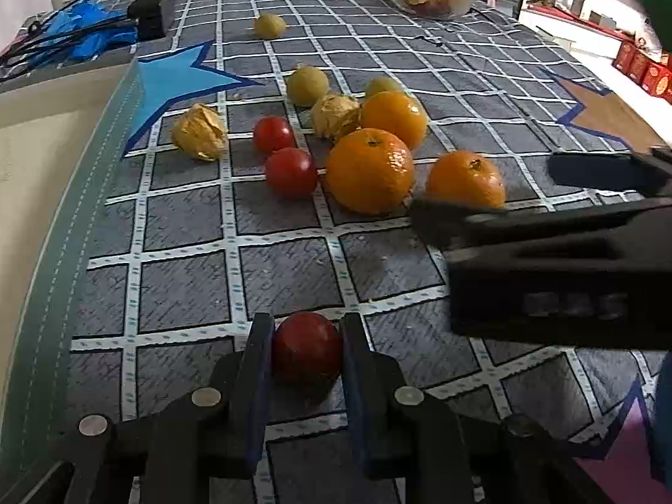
(1) What's the grasp width for the orange at <369, 174>?
Solution: around 3.7 cm
(2) I'd like to know the width of the small red tomato at <291, 174>.
Solution: around 2.3 cm
(3) Give me the depth of the small red tomato at <291, 174>.
Solution: around 16.5 cm
(4) In terms of depth, which comes first from the camera: the orange at <369, 174> or the red cherry tomato at <308, 348>?
Solution: the red cherry tomato
